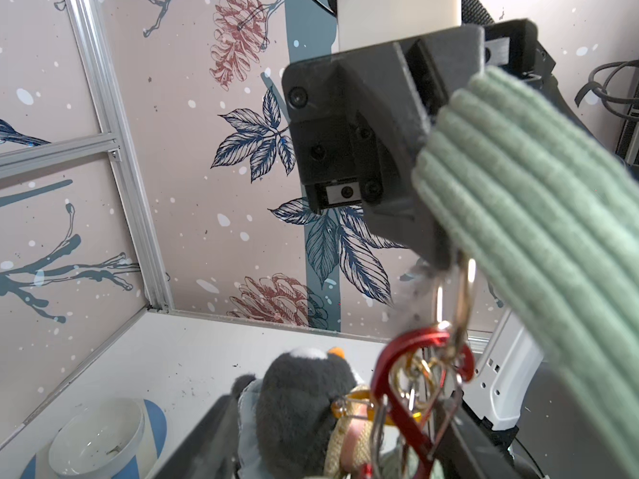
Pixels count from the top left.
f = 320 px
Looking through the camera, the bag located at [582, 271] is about 2 in away.
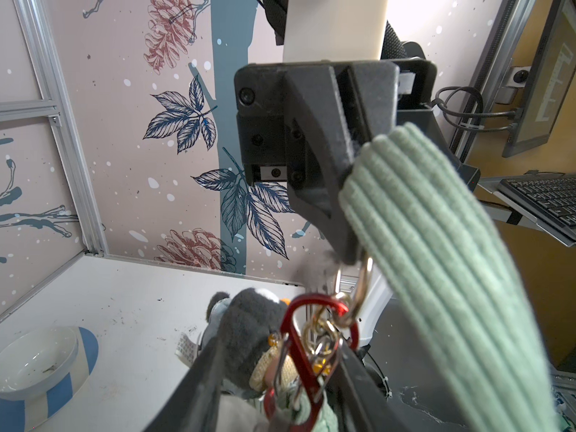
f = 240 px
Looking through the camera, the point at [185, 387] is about 3 in away.
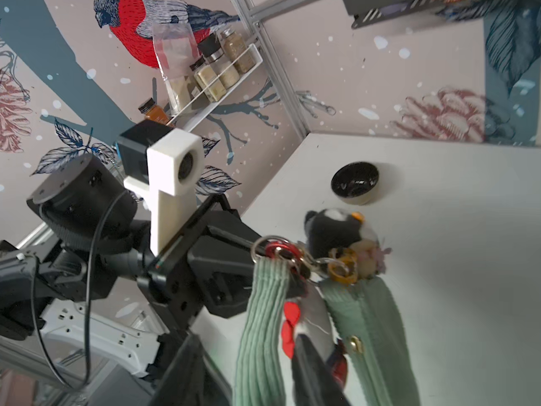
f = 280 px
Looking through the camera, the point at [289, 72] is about 37 in away.
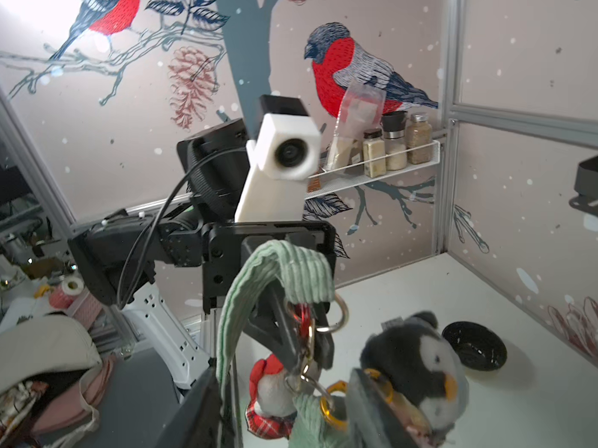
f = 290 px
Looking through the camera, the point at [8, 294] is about 39 in away.
